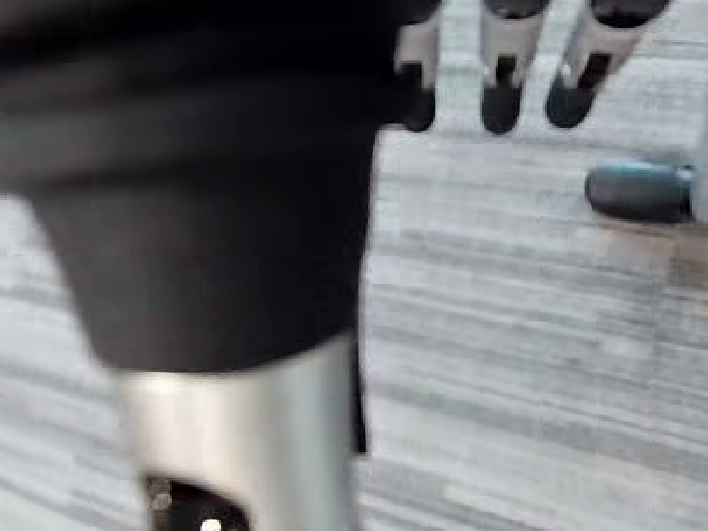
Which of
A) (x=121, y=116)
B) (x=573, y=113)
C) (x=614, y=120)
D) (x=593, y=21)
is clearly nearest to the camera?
(x=121, y=116)

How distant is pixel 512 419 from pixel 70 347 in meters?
0.742

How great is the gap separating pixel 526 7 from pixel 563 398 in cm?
58.2

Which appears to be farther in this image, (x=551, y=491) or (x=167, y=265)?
(x=551, y=491)

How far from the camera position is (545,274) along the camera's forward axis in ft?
1.961

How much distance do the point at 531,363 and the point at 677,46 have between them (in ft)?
1.276

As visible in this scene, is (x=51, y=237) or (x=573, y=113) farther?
(x=573, y=113)

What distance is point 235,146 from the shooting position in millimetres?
61

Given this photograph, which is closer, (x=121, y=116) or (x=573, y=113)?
(x=121, y=116)

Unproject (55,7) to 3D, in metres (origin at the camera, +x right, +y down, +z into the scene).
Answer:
(-0.029, -0.025, 0.053)

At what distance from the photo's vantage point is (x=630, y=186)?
0.507 meters

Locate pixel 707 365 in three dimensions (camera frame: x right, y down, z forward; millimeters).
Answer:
(375, 107, 527)

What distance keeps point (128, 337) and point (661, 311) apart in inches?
23.54

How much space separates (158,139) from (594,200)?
55.6 centimetres

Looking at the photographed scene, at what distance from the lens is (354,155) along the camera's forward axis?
0.070 meters

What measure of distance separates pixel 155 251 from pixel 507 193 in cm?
59.3

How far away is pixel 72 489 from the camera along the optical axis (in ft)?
3.120

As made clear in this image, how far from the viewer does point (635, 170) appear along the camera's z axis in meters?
0.510

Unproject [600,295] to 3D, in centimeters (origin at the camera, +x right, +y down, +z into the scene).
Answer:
(27.9, 3.4, 57.2)

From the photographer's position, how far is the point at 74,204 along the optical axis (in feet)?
0.215

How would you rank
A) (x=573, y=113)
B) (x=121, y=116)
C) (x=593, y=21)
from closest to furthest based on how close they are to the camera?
(x=121, y=116)
(x=593, y=21)
(x=573, y=113)

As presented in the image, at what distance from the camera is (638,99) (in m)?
0.553

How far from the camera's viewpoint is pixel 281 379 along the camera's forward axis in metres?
0.077
